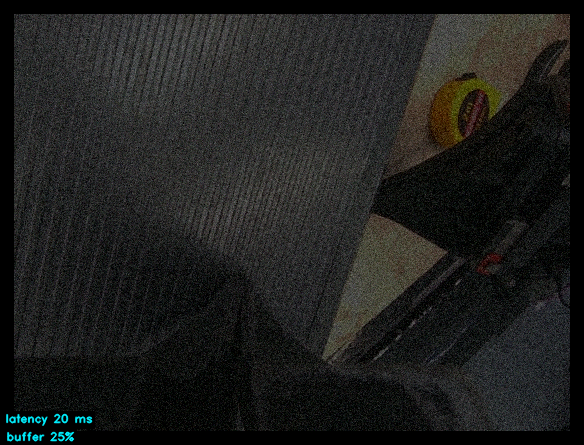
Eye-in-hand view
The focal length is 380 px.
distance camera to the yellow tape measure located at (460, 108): 309mm
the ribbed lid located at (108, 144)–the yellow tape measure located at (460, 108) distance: 283mm
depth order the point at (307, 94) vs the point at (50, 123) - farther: the point at (307, 94)
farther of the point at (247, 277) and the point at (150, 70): the point at (247, 277)
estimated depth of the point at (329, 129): 152mm
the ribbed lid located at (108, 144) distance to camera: 111mm
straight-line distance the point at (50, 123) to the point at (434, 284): 374mm
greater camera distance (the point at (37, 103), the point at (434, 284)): the point at (434, 284)
